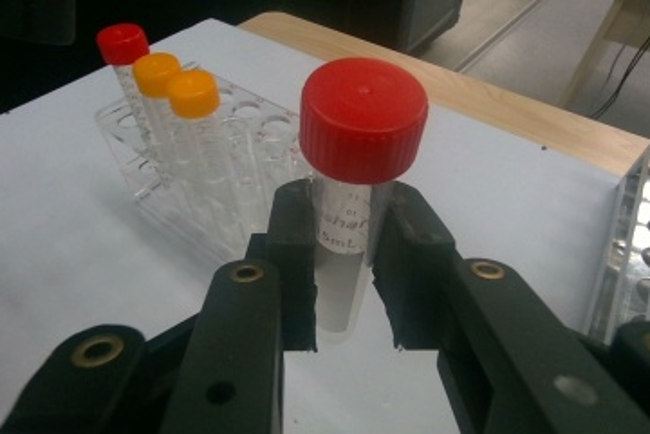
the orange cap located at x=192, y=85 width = 2 cm
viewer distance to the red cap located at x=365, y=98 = 6 cm
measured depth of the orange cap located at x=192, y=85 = 16 cm
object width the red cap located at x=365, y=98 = 2 cm
